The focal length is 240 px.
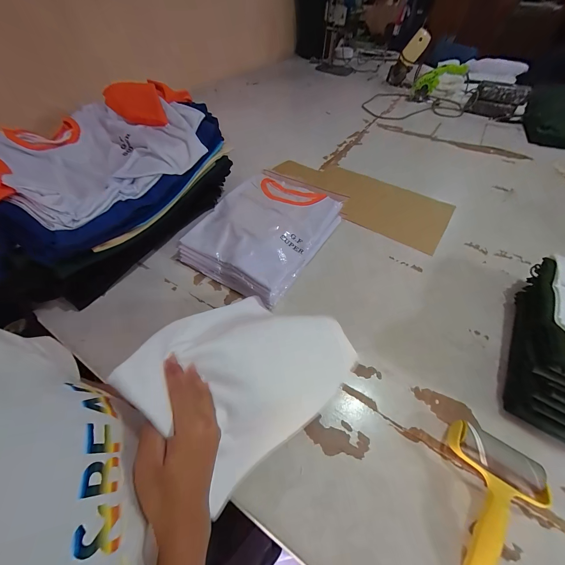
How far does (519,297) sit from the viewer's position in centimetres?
55.1

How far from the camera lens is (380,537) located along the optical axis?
0.32m

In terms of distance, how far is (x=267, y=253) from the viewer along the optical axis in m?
0.55

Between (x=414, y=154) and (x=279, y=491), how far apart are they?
127.1 centimetres

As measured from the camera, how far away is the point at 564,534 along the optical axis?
330 mm

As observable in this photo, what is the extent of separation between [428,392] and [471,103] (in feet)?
5.27

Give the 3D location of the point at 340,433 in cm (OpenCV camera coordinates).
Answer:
(9.5, 24.5, 39.8)

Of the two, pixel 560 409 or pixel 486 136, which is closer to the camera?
pixel 560 409

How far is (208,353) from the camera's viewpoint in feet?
0.95

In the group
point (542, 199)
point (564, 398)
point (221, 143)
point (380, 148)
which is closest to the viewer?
point (564, 398)

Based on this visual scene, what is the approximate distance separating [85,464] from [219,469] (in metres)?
0.18

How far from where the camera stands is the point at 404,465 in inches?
14.72

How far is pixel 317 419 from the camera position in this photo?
407 millimetres

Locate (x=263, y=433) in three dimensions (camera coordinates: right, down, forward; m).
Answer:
(-0.026, 0.210, 0.339)

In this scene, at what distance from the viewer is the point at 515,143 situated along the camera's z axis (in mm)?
1072

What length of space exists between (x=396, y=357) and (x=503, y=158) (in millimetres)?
1093

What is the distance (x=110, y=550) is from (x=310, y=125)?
1.50 m

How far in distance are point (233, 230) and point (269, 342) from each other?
1.087 feet

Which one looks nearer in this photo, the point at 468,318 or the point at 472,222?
the point at 468,318

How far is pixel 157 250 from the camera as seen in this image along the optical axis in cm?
64.2

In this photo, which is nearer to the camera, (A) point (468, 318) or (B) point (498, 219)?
(A) point (468, 318)

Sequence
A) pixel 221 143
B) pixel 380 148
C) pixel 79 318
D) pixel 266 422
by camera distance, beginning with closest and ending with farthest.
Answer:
pixel 266 422
pixel 79 318
pixel 221 143
pixel 380 148

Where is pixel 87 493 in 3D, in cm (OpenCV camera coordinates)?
(-13.6, 14.8, 17.1)
